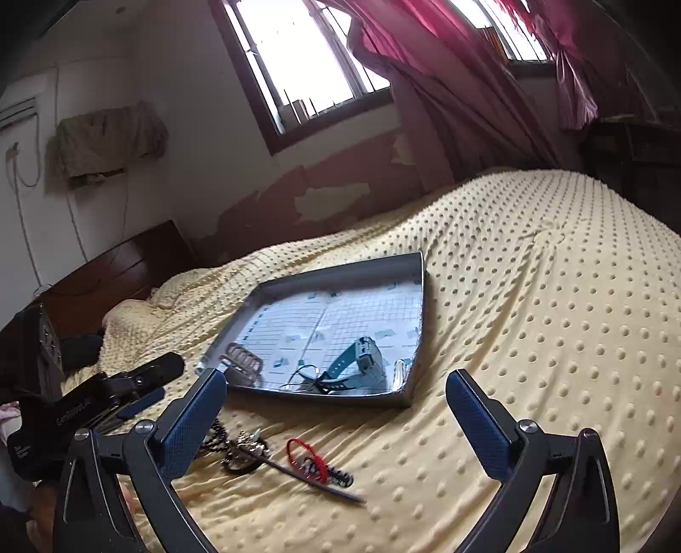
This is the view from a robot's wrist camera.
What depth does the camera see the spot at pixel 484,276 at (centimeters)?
approximately 30.5 centimeters
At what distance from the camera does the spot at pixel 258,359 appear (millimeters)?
approximately 352 millimeters
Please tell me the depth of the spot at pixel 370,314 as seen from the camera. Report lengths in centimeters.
approximately 37.1 centimeters
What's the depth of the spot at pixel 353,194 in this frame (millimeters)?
approximately 1127 millimeters
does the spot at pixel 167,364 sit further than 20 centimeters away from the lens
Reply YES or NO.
NO
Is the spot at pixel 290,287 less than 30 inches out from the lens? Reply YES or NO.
YES
